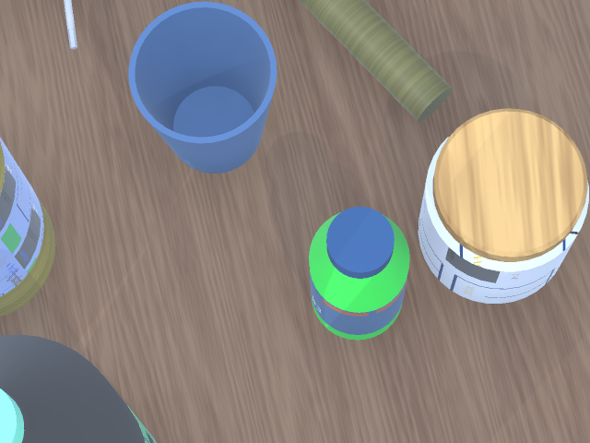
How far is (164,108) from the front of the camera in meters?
0.940

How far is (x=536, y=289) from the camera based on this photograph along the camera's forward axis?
3.039ft

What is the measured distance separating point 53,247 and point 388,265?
19.9cm

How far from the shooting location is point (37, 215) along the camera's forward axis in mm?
894

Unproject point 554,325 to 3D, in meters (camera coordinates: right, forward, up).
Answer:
(0.131, 0.937, -0.052)

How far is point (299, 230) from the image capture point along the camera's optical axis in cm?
95.1

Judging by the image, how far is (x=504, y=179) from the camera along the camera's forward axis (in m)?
0.848

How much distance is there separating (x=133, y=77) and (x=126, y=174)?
97 mm

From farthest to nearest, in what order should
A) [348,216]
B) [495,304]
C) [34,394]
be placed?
[495,304] → [348,216] → [34,394]

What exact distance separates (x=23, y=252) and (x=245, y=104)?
0.152 meters

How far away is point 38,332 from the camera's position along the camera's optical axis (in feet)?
3.090

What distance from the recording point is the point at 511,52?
0.971m

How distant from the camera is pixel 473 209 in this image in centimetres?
84.5

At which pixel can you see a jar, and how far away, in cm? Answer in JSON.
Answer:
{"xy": [502, 205], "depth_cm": 84.5}

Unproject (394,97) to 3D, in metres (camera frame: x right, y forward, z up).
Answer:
(0.051, 0.956, 0.064)

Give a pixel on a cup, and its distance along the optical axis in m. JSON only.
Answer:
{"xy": [205, 83], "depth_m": 0.962}

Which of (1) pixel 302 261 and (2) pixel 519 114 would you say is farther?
(1) pixel 302 261

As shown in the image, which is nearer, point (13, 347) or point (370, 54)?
point (13, 347)

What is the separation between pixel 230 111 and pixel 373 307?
0.159 meters
